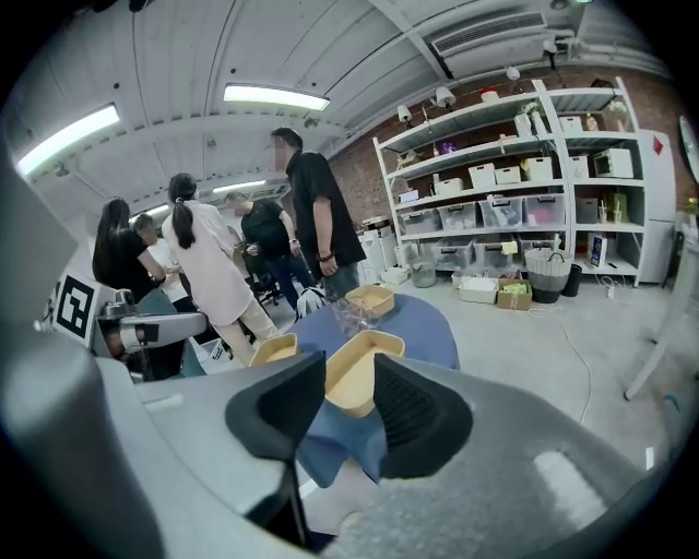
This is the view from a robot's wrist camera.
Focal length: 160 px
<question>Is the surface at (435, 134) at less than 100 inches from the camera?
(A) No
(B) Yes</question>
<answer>B</answer>
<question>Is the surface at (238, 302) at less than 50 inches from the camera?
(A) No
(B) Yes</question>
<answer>B</answer>
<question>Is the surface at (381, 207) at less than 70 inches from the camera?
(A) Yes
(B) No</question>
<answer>B</answer>
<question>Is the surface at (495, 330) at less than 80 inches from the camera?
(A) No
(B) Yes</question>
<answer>B</answer>
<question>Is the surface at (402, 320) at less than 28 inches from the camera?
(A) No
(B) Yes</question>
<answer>B</answer>
